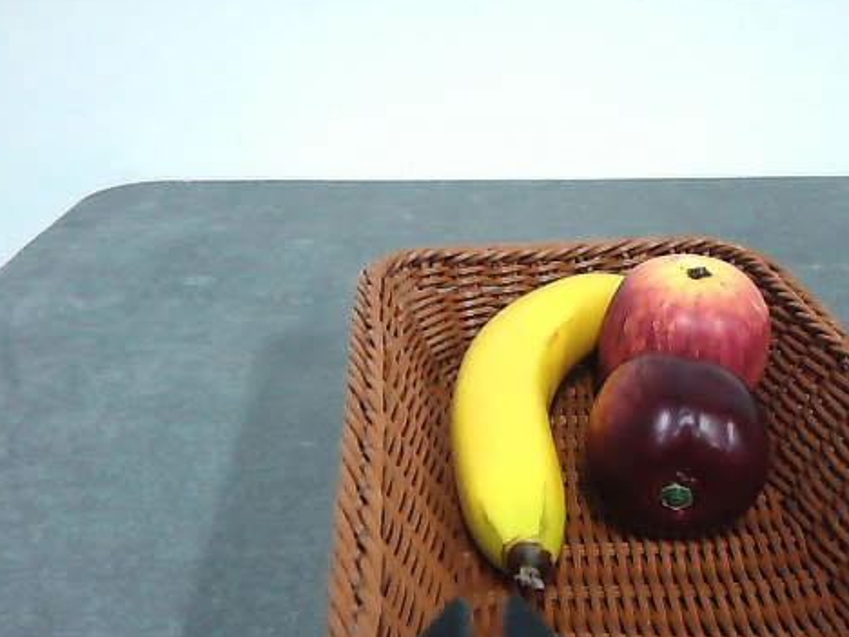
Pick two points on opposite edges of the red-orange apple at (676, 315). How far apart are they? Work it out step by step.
Real size ≈ 6.6 cm
Edge pixels: (607, 308), (770, 326)
Apparent size = √((770 - 607)² + (326 - 308)²) = 164 px
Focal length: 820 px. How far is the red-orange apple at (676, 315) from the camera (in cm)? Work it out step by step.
Distance from the camera = focal length × real size / apparent size = 820 × 6.6 / 164 = 33.0 cm
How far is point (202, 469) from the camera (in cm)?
35.7
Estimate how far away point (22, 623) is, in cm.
28.2
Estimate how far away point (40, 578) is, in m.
0.30
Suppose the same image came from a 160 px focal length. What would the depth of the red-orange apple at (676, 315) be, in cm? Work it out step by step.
Distance from the camera = focal length × real size / apparent size = 160 × 6.6 / 164 = 6.4 cm
